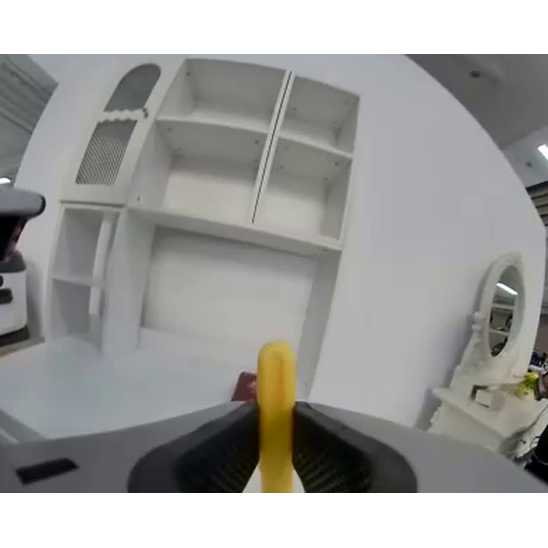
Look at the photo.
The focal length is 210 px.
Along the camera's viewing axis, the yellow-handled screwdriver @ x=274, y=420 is 96 millimetres out.
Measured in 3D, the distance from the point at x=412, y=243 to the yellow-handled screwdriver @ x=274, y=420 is 1029 millimetres.
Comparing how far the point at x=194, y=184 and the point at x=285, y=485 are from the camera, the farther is the point at x=194, y=184.
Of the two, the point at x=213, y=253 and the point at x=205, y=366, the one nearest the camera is the point at x=205, y=366.
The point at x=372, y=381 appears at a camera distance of 844 millimetres.
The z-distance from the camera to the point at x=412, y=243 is 878 millimetres.
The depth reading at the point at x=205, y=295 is 859 millimetres.
